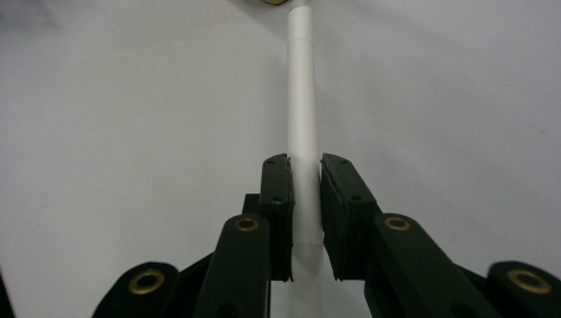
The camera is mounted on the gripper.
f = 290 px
Prompt: What's the as-the-crow-flies distance from the surface at column 393, row 160 to the surface at column 135, row 28?
Response: 21.6 cm

Prompt: How far away does the surface at column 340, row 199 sit from the point where this was shot?
Response: 7.6 cm

Prompt: please estimate depth for the white pen near column 303, row 113
Response: 9.6 cm

Prompt: Guess how far the surface at column 135, row 28 is from the lens.
Response: 22.6 cm

Prompt: 9 cm: is the surface at column 393, row 160 farther than that from the camera? Yes or no?
Response: Yes

